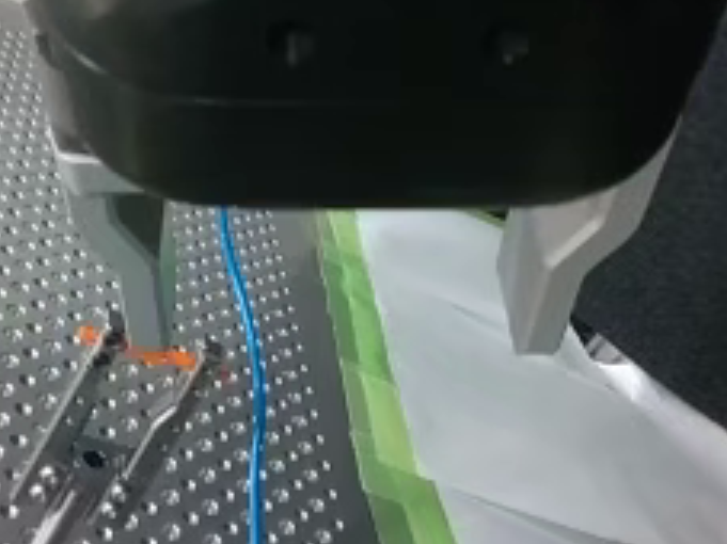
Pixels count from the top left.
How far from the camera would you say point (373, 491) is (inches)?

~20.2 inches.

If I'm looking through this camera, how far away is point (203, 212) (inches)?

~26.2 inches.

Nearer to camera: point (427, 484), or point (344, 235)?

Point (427, 484).

Which one is more in the foreground, point (347, 497) or point (632, 459)?

Point (347, 497).

How far back from the lens is point (49, 251) (inches)?

~21.0 inches.

